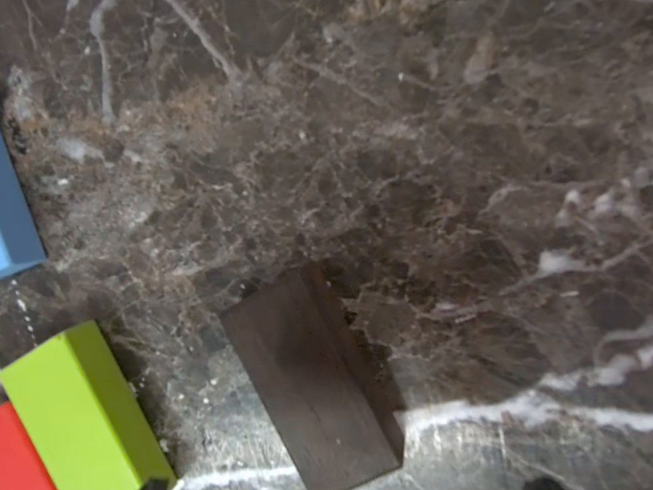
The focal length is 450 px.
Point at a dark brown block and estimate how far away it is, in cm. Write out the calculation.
Position in the image: (308, 367)
Edges: (267, 408), (367, 356)
Size in the image = √((367 - 267)² + (408 - 356)²) = 113 px
Real size ≈ 3.2 cm
Distance = focal length × real size / size in the image = 450 × 3.2 / 113 = 12.7 cm
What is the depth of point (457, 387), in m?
0.134
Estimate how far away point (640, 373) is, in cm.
12.4
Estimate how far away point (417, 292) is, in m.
0.133
